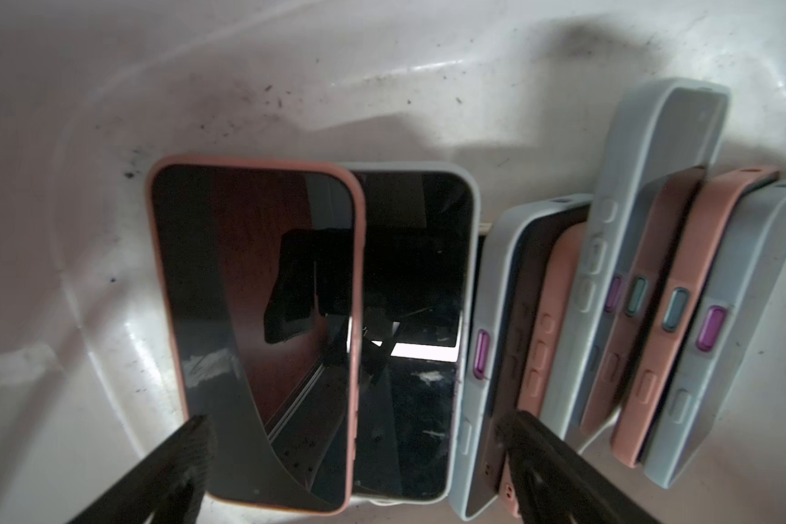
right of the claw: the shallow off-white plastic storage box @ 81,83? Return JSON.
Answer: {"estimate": false}
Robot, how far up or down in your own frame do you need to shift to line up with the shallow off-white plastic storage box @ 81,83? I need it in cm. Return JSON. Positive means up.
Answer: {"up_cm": 9.0}
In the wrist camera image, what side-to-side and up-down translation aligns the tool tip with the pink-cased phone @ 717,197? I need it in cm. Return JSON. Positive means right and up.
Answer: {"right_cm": 14.2, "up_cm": 5.3}
